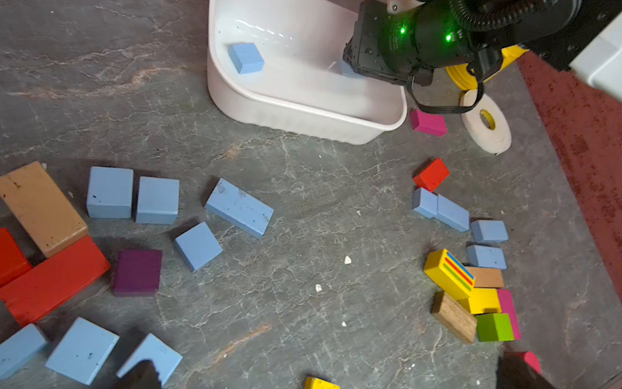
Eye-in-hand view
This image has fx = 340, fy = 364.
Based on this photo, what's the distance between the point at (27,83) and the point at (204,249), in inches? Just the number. 7.9
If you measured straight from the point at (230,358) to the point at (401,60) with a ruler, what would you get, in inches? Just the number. 11.8
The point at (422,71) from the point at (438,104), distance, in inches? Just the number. 10.9
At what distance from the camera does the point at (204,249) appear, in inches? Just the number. 12.2
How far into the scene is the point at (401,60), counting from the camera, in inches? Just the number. 12.9
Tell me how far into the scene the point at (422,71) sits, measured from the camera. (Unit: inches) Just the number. 12.8
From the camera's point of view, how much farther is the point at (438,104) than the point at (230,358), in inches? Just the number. 10.8
